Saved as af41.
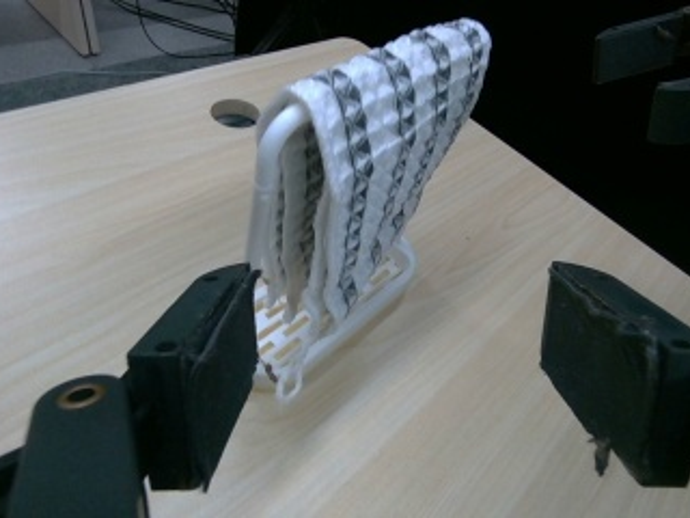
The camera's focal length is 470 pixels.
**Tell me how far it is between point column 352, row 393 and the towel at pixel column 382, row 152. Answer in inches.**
roughly 6.9 inches

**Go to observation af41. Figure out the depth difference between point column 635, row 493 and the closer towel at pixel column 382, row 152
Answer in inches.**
4.5 inches, approximately.

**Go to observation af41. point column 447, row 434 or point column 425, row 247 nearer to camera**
The nearer one is point column 447, row 434.

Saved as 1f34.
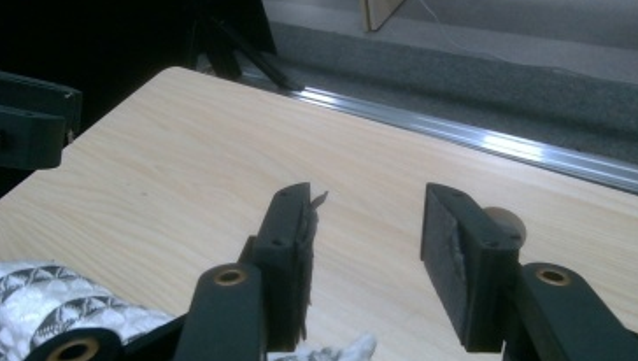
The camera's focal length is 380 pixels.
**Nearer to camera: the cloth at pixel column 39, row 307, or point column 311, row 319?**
The cloth at pixel column 39, row 307 is closer to the camera.

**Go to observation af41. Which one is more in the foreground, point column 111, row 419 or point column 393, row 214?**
Going with point column 111, row 419.

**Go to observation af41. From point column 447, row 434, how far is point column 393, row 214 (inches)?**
About 6.0 inches, straight-line.

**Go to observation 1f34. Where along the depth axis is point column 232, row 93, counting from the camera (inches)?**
21.2 inches or so.

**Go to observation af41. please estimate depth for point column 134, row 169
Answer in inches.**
It's 15.5 inches away.

